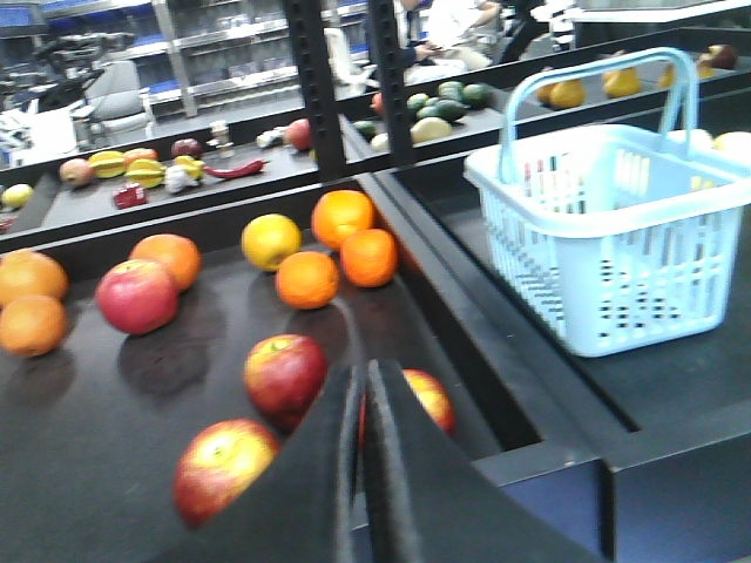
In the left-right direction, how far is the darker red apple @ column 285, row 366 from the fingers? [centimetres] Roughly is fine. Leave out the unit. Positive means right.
-6

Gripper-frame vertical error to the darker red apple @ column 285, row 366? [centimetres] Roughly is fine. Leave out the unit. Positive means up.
-20

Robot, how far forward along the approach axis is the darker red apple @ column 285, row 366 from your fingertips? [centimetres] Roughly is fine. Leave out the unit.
33

